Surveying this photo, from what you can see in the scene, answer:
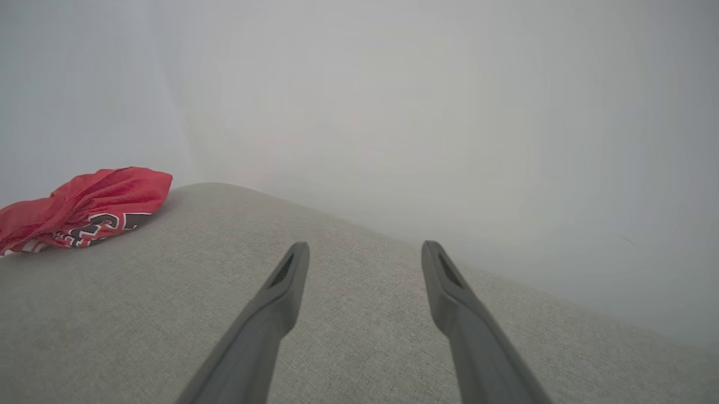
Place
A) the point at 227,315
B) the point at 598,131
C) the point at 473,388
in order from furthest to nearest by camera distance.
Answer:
1. the point at 598,131
2. the point at 227,315
3. the point at 473,388

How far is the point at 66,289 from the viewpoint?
0.288 metres

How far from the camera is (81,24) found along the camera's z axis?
2.016 feet

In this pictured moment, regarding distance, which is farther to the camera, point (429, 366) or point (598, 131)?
point (598, 131)

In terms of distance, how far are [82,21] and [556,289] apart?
1.108 metres

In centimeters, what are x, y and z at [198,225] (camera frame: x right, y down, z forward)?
(-23.1, 3.6, 40.1)

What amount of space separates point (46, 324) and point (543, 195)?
57.0cm

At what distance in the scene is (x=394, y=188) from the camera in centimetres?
48.2

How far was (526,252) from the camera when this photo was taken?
1.339ft

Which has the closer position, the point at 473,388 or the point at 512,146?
the point at 473,388

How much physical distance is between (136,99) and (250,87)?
0.424 metres

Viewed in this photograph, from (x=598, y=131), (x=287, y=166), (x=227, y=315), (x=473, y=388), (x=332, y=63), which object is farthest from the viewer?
(x=287, y=166)

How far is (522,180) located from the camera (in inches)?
14.74

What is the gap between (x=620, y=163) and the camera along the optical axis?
31.3cm

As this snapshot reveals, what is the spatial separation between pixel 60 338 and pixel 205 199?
0.274m

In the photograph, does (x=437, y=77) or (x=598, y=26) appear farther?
(x=437, y=77)

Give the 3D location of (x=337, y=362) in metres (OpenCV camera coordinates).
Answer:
(-0.016, 0.128, 0.220)

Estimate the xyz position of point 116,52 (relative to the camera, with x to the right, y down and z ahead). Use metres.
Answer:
(-0.613, -0.377, 0.682)

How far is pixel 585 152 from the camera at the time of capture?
1.073ft

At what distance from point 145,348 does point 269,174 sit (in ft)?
1.495

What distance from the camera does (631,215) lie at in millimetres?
326

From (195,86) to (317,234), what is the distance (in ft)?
1.809

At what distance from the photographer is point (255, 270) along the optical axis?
31.2cm
